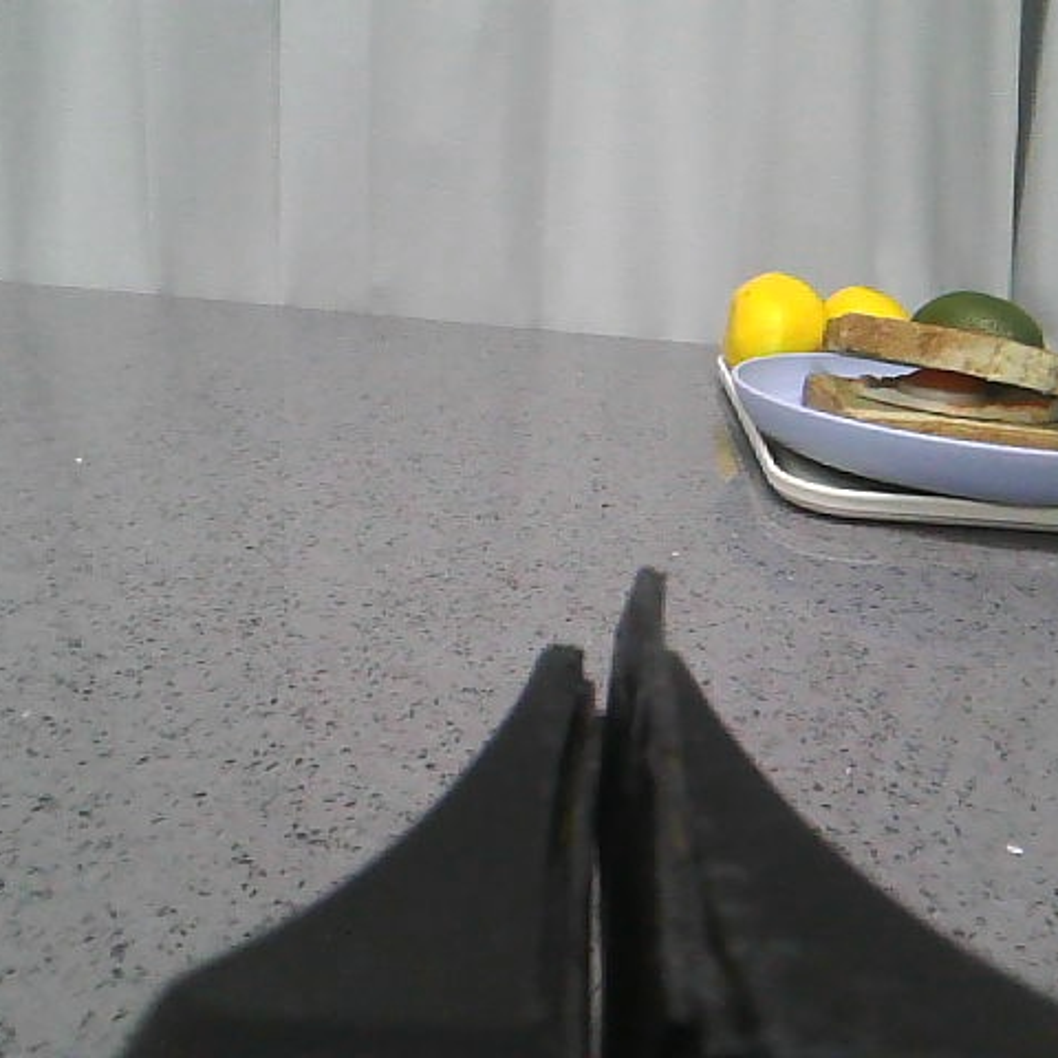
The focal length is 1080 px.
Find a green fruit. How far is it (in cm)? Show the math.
Position in the image: (968, 309)
Endpoints: (927, 303), (1039, 326)
Span in the image = √((1039 − 927)² + (326 − 303)²) = 114 px
Real span ≈ 6.8 cm
Distance = focal length × real span / span in the image = 1080 × 6.8 / 114 = 64.4 cm
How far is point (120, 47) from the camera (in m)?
0.71
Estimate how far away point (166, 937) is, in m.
0.22
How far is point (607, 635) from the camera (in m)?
0.35
